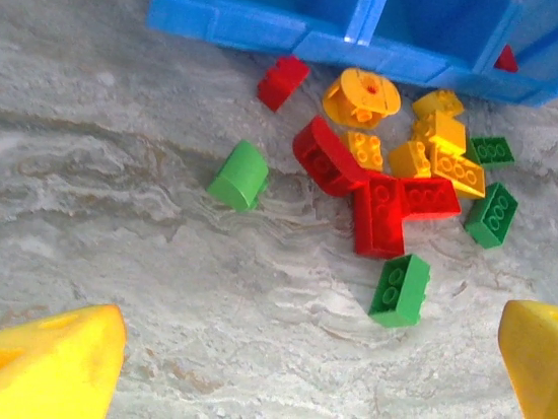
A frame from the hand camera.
Sweeping your gaze from the left side of the picture, which of the green brick at (x=489, y=152) or the green lego at (x=399, y=296) would you notice earlier? -> the green lego
If the arm reached for the image centre instead of the green brick at (x=489, y=152), which way would it be off from the green brick at (x=489, y=152), right or left? -> left
If rows were numbered upward starting from the bottom edge, which of the green lego at (x=399, y=296) or the red plastic brick at (x=321, y=152) would be in a lower-numbered row? -> the green lego
The green lego at (x=399, y=296) would fall on which page of a book spread, left or right, if the image is printed as-is? -> right
For which would a laser rangefinder at the camera measure a shorter light flight time: the green lego at (x=399, y=296) or the green brick at (x=489, y=152)? -> the green lego
